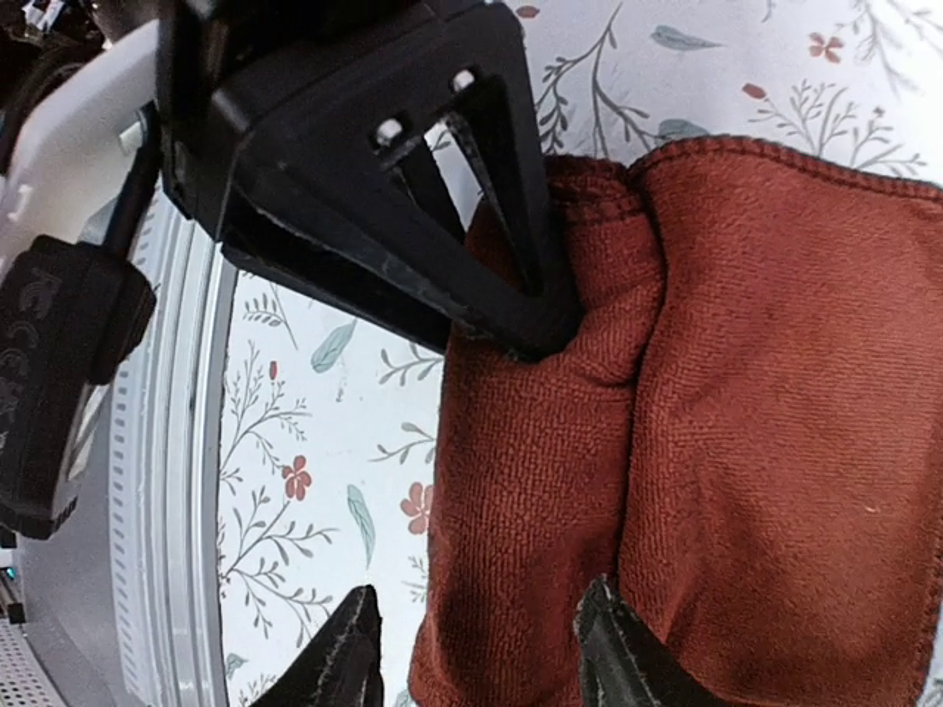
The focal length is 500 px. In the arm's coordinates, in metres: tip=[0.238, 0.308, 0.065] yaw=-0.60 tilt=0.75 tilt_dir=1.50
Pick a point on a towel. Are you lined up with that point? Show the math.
Towel: pixel (728, 445)
Spot straight below the gripper: (500, 593)
Error right in the picture: about 0.051 m
Error up in the picture: about 0.030 m
Picture right, in the arm's axes = (cos(yaw), sin(yaw)) = (cos(-0.60), sin(-0.60)) = (0.825, -0.565)
Picture up, in the arm's axes = (-sin(yaw), cos(yaw)) = (0.565, 0.825)
Move = error right * picture right + error up * picture up = 0.051 * (0.825, -0.565) + 0.030 * (0.565, 0.825) = (0.059, -0.004) m
New position = tip + move = (0.238, 0.308) + (0.059, -0.004) = (0.297, 0.304) m
Length of the move = sqrt(0.059^2 + (-0.004)^2) = 0.059 m
Lined up (within 0.02 m)? 0.059 >= 0.02, so no
